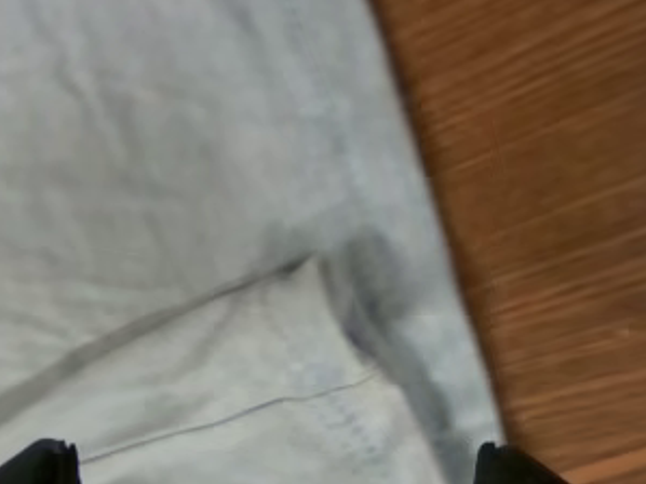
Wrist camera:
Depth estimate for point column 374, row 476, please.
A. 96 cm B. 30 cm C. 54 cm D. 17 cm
D.
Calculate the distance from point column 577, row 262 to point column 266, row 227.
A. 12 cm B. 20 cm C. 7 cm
C.
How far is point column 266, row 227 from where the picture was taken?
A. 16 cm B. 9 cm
A.
